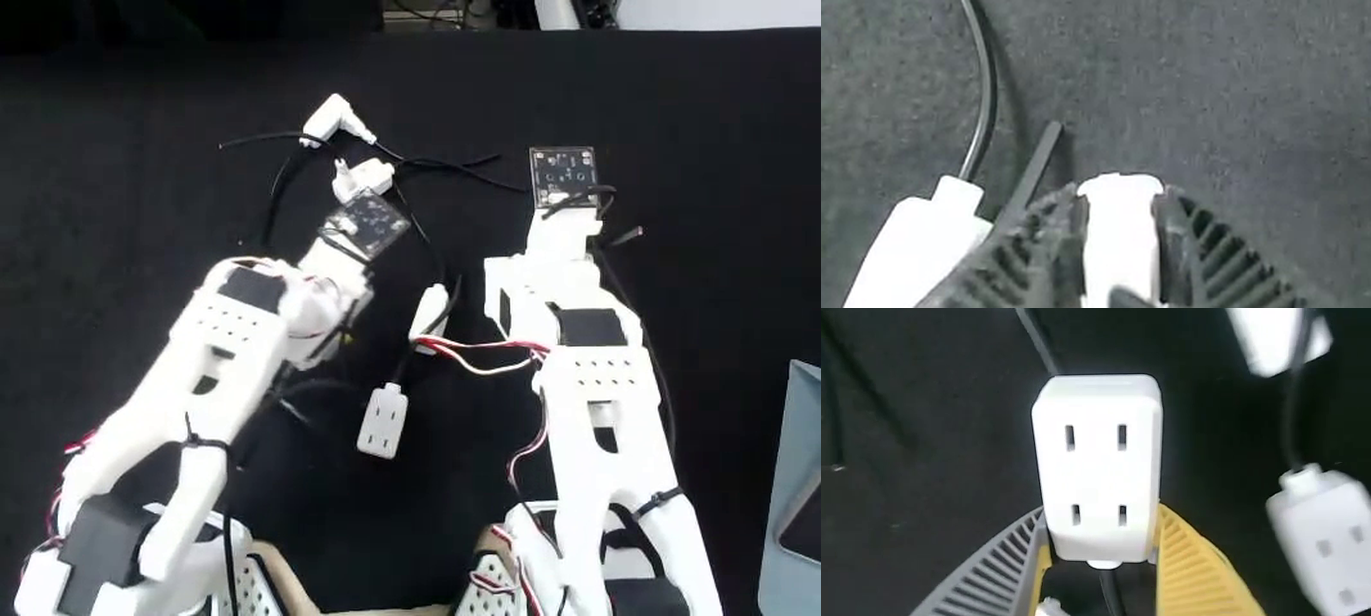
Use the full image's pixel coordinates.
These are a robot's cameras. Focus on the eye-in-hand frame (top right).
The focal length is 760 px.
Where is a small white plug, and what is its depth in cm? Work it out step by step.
Location: (1118, 243)
Edge pixels: (1085, 251), (1160, 251)
Size in the image = 1160 - 1085 = 75 px
Actual size ≈ 1.2 cm
Depth = focal length * actual size / size in the image = 760 * 1.2 / 75 = 12.2 cm
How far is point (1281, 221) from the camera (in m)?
0.199
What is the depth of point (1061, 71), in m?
0.209
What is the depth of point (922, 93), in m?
0.209
